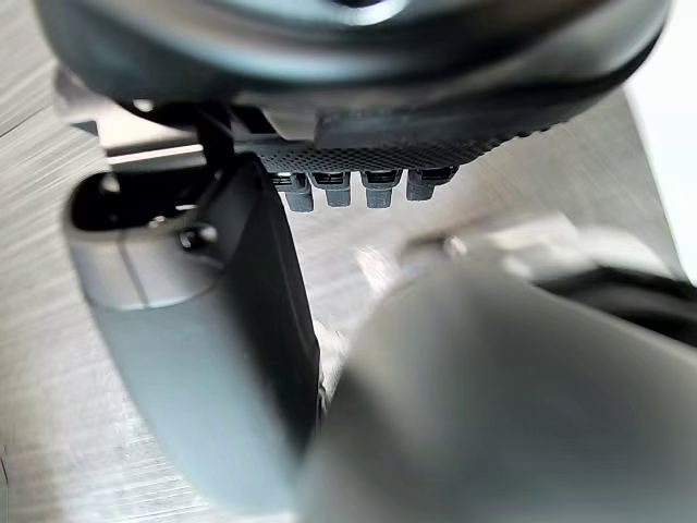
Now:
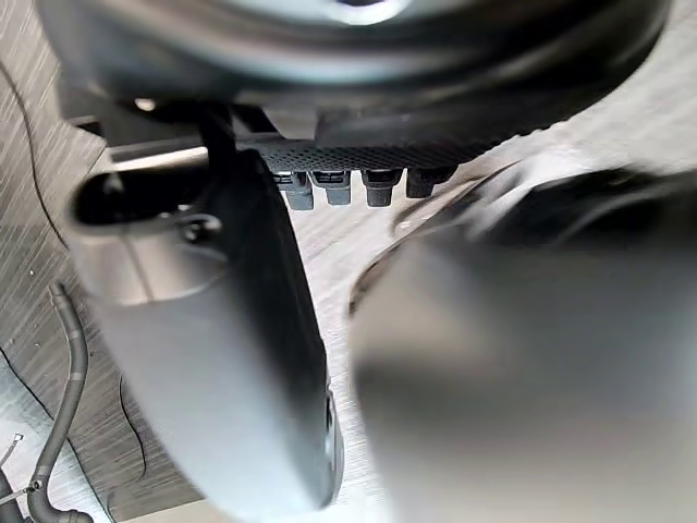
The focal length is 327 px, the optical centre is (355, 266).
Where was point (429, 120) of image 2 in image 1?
on the gripper
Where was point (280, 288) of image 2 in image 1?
on the gripper
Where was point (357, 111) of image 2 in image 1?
on the gripper
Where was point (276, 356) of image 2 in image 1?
on the gripper
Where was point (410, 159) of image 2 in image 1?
on the gripper
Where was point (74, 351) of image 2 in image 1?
out of view
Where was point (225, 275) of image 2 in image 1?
on the gripper
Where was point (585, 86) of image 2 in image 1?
on the gripper
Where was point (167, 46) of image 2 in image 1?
on the gripper
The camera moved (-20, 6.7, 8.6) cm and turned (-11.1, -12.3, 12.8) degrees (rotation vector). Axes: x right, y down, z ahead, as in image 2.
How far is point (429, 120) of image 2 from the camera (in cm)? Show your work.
Match in image 1: it moves with the camera, so can't triangulate
Depth ≈ 6.2 cm
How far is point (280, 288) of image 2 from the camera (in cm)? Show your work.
Match in image 1: it moves with the camera, so can't triangulate
Depth ≈ 6.3 cm
